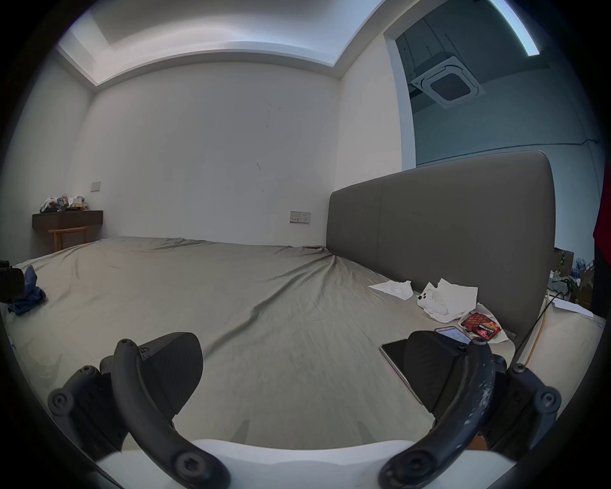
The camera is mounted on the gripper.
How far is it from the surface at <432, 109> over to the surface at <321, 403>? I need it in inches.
about 264.8 inches

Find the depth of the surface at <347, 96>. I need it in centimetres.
about 128.9 centimetres

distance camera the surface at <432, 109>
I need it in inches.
about 139.4 inches

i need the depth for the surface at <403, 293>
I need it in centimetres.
about 58.4 centimetres

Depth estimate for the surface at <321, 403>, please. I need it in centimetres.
about 17.8 centimetres

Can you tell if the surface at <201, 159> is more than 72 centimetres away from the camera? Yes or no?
yes

